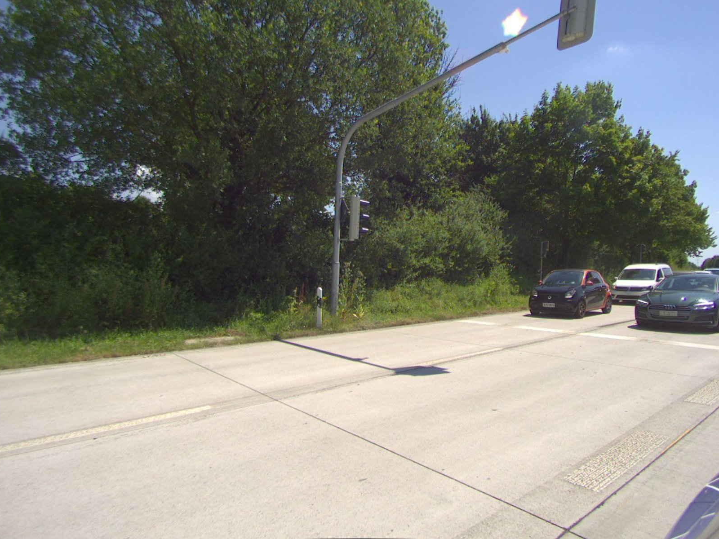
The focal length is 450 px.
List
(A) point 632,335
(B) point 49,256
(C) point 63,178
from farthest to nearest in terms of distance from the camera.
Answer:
1. (C) point 63,178
2. (B) point 49,256
3. (A) point 632,335

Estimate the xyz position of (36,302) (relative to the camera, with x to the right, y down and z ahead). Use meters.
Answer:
(-7.64, 0.75, 10.61)

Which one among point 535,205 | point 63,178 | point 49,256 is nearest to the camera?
point 49,256

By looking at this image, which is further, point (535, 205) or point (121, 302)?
point (535, 205)

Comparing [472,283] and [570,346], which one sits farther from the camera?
[472,283]

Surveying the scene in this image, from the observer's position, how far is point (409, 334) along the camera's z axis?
33.8ft

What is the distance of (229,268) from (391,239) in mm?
6075

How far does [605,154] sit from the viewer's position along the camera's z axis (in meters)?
24.6

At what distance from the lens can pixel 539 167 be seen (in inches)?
1104

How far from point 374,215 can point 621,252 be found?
2909 cm

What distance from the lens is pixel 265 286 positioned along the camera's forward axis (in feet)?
46.2

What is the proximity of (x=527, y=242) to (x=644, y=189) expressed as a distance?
689cm

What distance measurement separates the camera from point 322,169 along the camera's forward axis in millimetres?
15058

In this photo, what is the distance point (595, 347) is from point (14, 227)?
13.1 meters

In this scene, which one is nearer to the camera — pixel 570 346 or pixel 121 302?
pixel 570 346

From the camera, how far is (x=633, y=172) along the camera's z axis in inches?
973

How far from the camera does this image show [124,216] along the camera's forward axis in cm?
1397

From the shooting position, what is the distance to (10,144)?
11549mm

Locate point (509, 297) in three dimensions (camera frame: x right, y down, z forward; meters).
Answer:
(6.99, 1.25, 20.78)

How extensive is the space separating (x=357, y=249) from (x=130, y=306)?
7876 millimetres

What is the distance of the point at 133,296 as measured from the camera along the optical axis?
12.0 meters

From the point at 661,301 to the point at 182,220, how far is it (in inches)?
530

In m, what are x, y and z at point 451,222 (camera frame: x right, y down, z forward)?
(4.20, -2.06, 20.29)
